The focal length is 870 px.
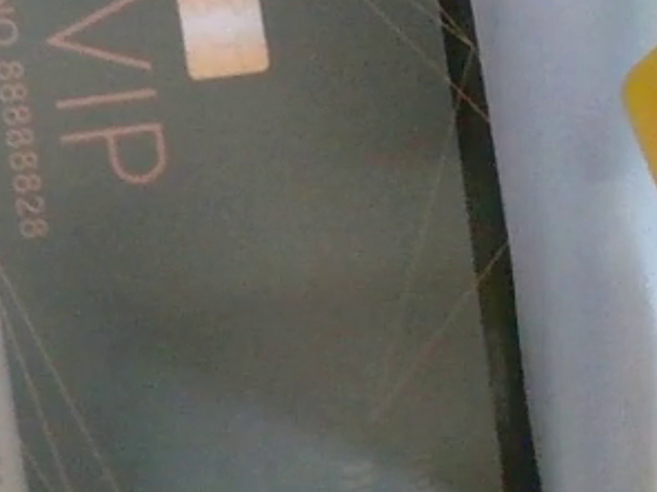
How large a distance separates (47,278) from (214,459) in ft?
0.08

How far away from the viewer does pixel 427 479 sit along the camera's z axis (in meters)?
0.09

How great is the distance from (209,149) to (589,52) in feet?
0.13

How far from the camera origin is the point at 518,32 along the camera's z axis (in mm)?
93

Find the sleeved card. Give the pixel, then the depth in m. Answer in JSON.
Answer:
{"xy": [245, 349], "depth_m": 0.088}

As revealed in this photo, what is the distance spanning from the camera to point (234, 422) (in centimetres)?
8.8

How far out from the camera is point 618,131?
91 millimetres

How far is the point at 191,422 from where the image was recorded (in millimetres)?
87

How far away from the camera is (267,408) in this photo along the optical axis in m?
0.09

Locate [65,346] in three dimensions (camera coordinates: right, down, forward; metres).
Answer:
(-0.026, 0.010, 0.084)

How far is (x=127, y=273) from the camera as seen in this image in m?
0.09

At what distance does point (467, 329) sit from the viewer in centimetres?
9.3

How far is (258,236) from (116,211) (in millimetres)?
15

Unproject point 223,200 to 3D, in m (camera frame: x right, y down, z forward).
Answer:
(-0.011, -0.005, 0.088)

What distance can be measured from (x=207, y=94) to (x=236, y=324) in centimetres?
2.4
